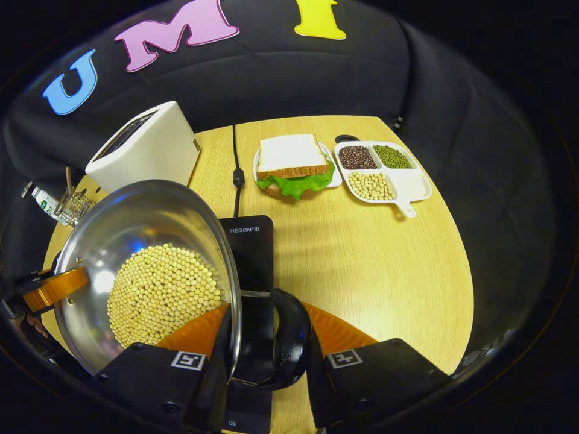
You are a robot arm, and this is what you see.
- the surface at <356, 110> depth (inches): 23
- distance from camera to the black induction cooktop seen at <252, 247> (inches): 8
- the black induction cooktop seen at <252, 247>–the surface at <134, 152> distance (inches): 8
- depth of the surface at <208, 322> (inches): 4
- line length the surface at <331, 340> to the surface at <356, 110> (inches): 30
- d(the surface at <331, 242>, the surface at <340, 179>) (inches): 4
